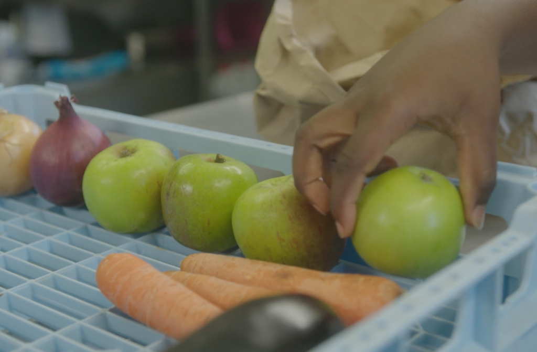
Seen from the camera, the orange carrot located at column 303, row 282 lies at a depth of 58 cm.
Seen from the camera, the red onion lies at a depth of 76 cm.
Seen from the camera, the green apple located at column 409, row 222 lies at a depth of 56 cm.
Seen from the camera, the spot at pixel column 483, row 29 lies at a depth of 59 cm.
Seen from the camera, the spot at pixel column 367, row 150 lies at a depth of 56 cm.
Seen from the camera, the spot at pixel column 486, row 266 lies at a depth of 49 cm.
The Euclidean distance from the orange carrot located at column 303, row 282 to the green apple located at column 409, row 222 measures 8 cm.
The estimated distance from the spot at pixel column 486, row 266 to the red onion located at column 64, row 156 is 41 cm.
